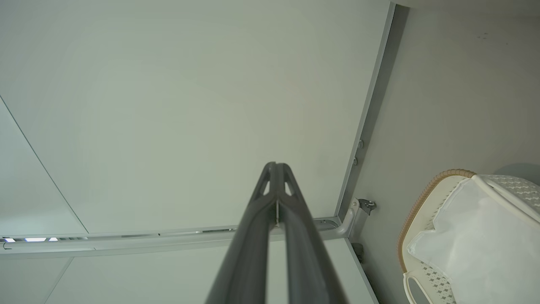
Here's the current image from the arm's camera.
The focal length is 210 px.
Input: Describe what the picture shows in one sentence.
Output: A grey gripper points toward large plain white panels with metal edging, while a white perforated basket with a tan rim and a white liner sits at the right against a grey surface.
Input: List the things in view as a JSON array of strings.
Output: ["grey gripper", "white panels", "metal edging", "white perforated basket with a tan rim", "white liner", "grey surface"]
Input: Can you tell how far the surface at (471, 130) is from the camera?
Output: 0.441 m
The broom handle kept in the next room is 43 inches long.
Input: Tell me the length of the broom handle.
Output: The broom handle is 43 inches long.
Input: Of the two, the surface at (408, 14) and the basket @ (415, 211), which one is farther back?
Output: The surface at (408, 14)
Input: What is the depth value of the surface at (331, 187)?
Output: 0.920 m
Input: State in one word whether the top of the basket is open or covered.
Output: Open
